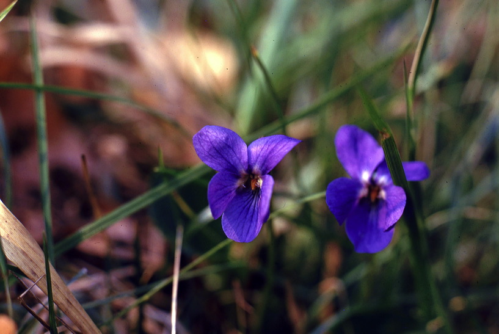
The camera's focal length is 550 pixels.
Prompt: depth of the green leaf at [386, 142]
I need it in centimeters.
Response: 8.4 centimeters.

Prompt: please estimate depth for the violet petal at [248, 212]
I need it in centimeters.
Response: 8.8 centimeters.

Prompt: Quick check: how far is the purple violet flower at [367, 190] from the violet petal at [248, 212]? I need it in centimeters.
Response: 2.4 centimeters.

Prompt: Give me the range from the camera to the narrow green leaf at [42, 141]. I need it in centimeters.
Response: 10.9 centimeters.

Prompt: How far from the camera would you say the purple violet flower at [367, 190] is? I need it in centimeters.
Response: 9.8 centimeters.

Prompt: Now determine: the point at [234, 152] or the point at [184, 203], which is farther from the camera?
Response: The point at [184, 203].

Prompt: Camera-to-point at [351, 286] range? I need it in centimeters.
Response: 14.1 centimeters.

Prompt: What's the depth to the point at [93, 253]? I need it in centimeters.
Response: 13.4 centimeters.

